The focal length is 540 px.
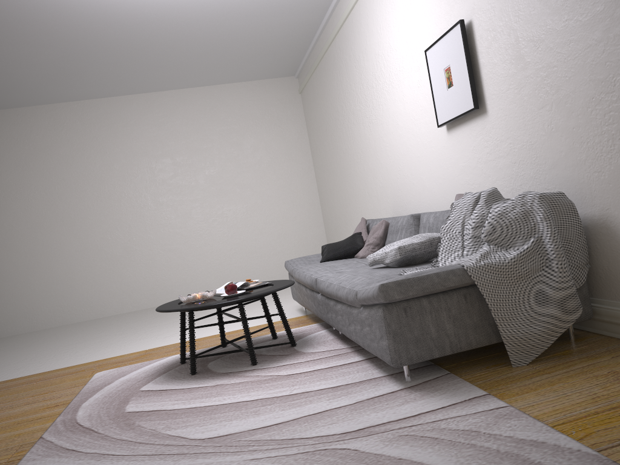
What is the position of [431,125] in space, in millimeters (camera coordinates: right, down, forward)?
(786, -845, 4220)

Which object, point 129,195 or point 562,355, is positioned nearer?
point 562,355

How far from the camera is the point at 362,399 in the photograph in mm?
2352

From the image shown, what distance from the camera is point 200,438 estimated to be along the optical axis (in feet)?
7.36

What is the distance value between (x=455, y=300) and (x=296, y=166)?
21.0 ft

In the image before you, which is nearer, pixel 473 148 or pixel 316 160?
pixel 473 148

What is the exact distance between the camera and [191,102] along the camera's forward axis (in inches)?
326

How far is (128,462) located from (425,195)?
3180 mm

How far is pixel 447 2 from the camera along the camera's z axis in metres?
3.64

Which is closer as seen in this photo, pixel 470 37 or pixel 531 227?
pixel 531 227

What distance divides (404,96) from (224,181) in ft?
14.4

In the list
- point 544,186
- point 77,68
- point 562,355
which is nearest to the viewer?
point 562,355

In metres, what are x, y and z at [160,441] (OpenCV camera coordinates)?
(-0.73, 0.89, 2.29)

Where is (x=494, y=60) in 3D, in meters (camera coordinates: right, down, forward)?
(0.98, -1.04, 3.22)

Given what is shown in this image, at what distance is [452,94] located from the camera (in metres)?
3.66

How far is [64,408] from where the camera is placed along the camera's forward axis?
10.3 ft

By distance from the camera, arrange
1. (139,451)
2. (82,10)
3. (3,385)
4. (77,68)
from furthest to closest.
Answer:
1. (77,68)
2. (82,10)
3. (3,385)
4. (139,451)

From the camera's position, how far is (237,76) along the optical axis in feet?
26.7

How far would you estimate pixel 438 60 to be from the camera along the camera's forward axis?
3781 mm

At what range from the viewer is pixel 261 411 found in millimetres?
2439

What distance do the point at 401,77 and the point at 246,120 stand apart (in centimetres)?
432

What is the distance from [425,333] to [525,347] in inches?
18.1

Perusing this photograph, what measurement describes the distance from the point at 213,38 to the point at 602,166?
5147mm
